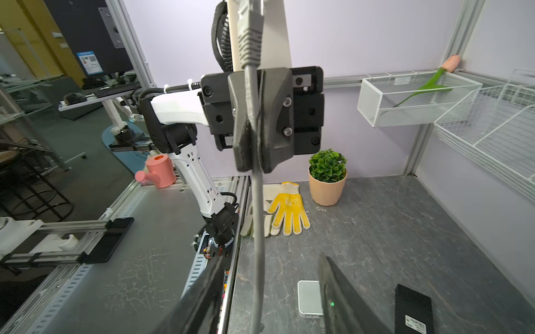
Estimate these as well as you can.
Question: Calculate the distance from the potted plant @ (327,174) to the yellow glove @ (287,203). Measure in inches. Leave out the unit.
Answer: 7.4

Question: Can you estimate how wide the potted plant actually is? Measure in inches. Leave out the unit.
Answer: 5.1

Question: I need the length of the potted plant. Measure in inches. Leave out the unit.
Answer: 7.7

